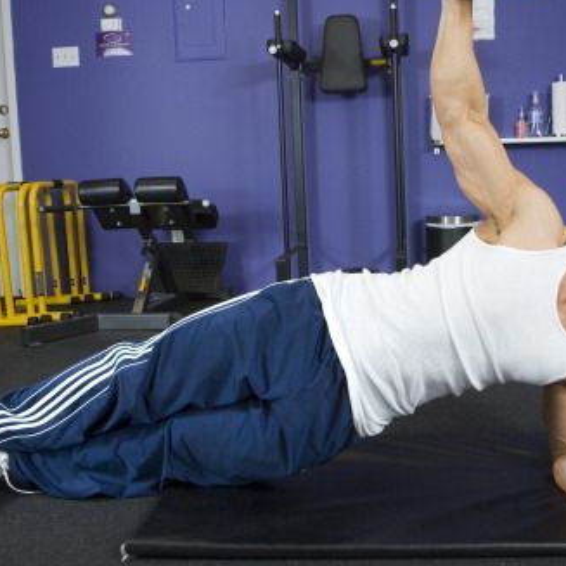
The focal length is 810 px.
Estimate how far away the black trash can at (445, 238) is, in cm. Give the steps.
Opposite edges: (423, 223), (476, 223)
Actual span ≈ 26.9 cm
Apparent span = 476 - 423 = 53 px
Distance from the camera = focal length * actual span / apparent span = 810 * 26.9 / 53 = 411.1 cm
